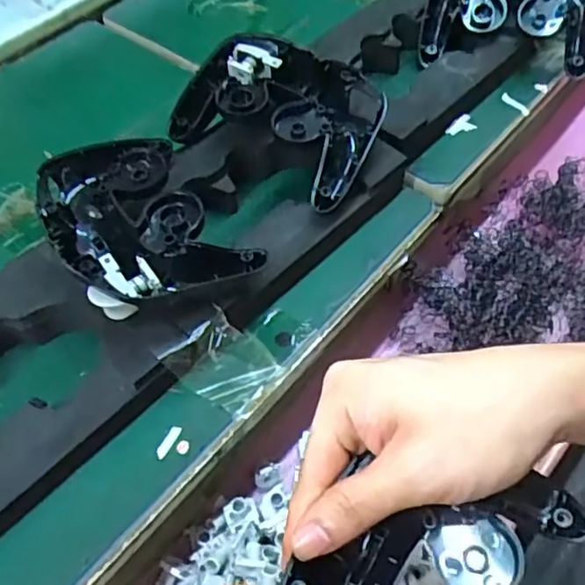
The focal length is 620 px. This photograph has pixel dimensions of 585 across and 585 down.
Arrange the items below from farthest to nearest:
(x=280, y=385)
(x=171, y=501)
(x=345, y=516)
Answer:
(x=280, y=385) → (x=171, y=501) → (x=345, y=516)

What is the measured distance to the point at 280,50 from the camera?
43.9 centimetres

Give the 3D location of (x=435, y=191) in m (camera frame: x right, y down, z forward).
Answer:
(0.106, -0.074, 0.456)

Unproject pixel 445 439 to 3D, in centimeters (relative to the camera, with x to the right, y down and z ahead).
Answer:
(6.0, 5.7, 24.0)

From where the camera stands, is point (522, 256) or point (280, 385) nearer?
point (280, 385)

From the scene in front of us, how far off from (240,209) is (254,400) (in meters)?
0.155

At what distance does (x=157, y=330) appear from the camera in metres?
0.353

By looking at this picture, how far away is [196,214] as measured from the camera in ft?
1.178

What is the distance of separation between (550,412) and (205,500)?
26.9 centimetres

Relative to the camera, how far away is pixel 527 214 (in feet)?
1.717

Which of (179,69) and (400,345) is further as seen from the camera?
(179,69)

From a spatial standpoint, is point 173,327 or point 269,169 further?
point 269,169

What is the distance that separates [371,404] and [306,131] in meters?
0.210

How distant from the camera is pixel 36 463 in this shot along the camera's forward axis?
31.9 cm

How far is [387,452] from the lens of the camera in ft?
0.828

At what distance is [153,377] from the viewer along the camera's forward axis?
0.342 metres

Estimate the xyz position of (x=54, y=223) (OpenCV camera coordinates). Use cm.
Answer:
(-13.9, -4.0, 35.8)

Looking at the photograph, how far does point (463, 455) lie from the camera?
23.7 centimetres

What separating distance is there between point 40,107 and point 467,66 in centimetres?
37.1

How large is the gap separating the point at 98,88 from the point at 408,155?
0.968 feet

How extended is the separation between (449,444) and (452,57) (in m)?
0.364

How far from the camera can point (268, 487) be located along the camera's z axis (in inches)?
16.63

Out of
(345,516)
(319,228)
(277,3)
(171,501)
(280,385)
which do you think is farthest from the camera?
(277,3)
